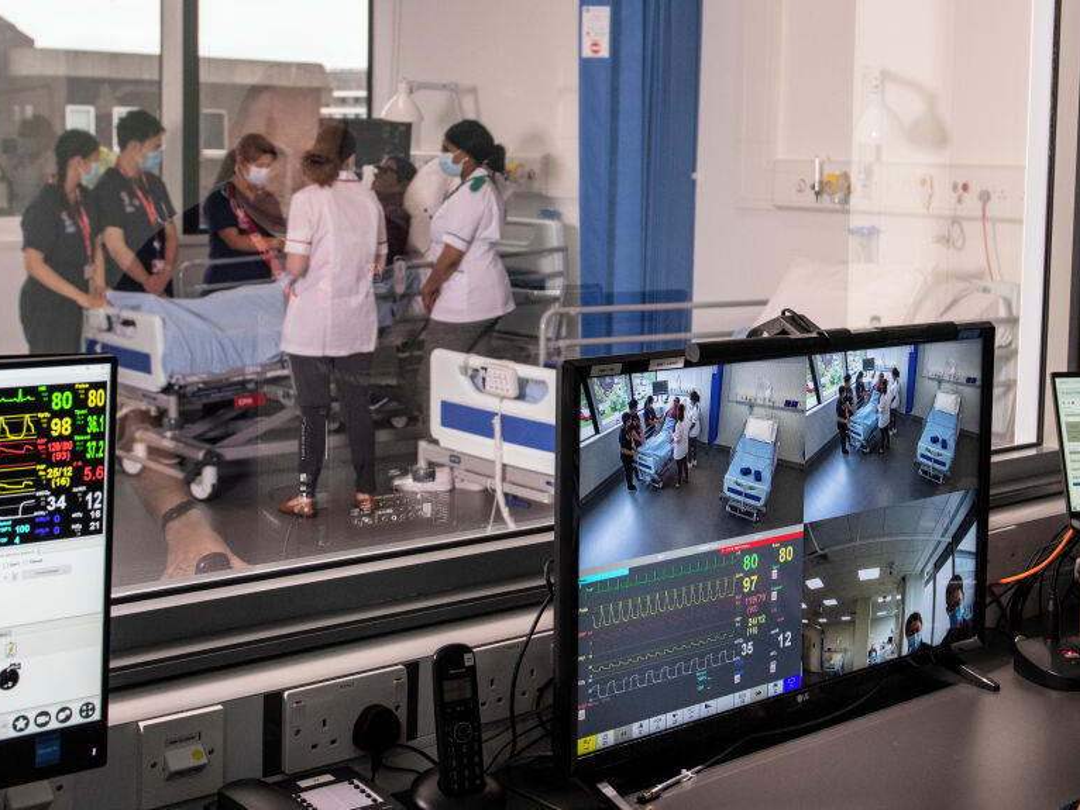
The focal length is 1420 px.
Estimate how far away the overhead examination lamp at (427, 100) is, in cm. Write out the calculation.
Edges: (381, 107), (477, 112)
Physical span across the view ≈ 21.2 cm
Span in pixels = √((477 - 381)² + (112 - 107)²) = 96 px
Distance = focal length × physical span / span in pixels = 1420 × 21.2 / 96 = 313.6 cm
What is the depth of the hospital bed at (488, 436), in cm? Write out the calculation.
Edges: (488, 357), (488, 490)
Physical span across the view ≈ 25.9 cm
Span in pixels = 490 - 357 = 133 px
Distance = focal length × physical span / span in pixels = 1420 × 25.9 / 133 = 276.5 cm
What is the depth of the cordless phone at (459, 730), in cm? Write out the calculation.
Edges: (451, 644), (463, 798)
Physical span across the view ≈ 15.9 cm
Span in pixels = √((463 - 451)² + (798 - 644)²) = 154 px
Distance = focal length × physical span / span in pixels = 1420 × 15.9 / 154 = 146.6 cm
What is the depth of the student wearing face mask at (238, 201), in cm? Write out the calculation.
Edges: (242, 136), (246, 284)
Physical span across the view ≈ 31.2 cm
Span in pixels = √((246 - 242)² + (284 - 136)²) = 148 px
Distance = focal length × physical span / span in pixels = 1420 × 31.2 / 148 = 299.4 cm
